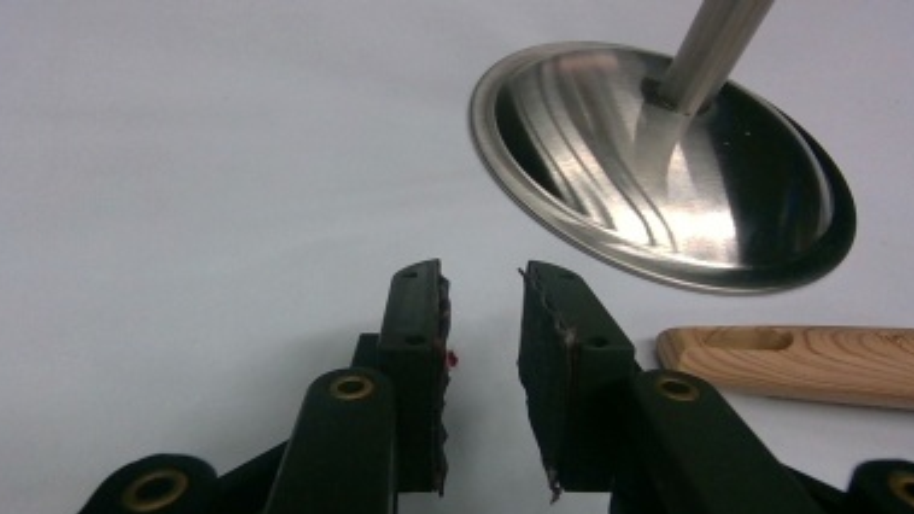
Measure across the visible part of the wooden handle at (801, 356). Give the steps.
Actual size ≈ 1.8 cm
Edges: (799, 397), (803, 327)
Apparent size = sqrt((803 - 799)^2 + (397 - 327)^2) = 70 px
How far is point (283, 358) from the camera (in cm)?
12.7
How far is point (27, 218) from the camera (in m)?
0.143
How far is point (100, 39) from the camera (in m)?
0.200
